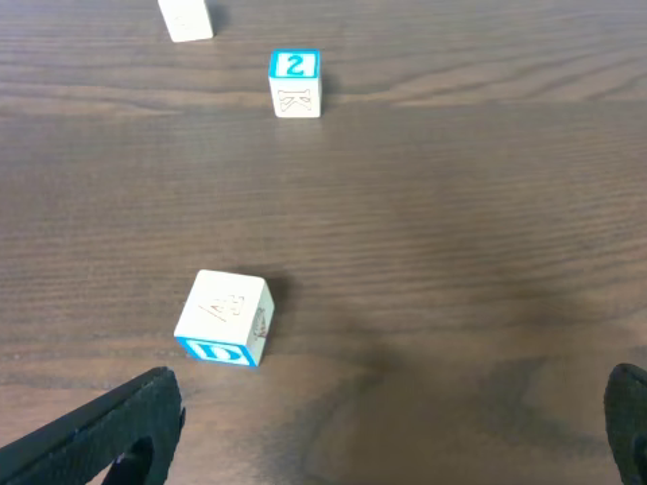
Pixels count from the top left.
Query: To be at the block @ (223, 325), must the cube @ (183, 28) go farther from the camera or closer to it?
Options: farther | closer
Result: closer
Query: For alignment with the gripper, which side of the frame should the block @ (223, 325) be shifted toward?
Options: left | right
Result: right
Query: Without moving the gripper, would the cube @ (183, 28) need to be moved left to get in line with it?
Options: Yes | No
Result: No
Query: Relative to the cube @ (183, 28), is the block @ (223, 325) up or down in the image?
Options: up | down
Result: down
